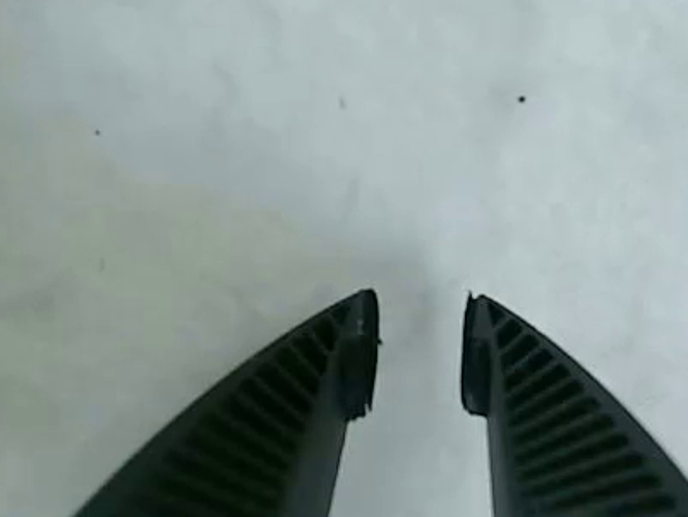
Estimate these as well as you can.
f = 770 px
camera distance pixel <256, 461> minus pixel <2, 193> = -6.1 centimetres.
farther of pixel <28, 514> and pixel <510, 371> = Pixel <28, 514>.
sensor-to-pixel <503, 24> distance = 16.0 centimetres.
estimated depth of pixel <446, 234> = 16.5 centimetres.
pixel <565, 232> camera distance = 16.6 centimetres.
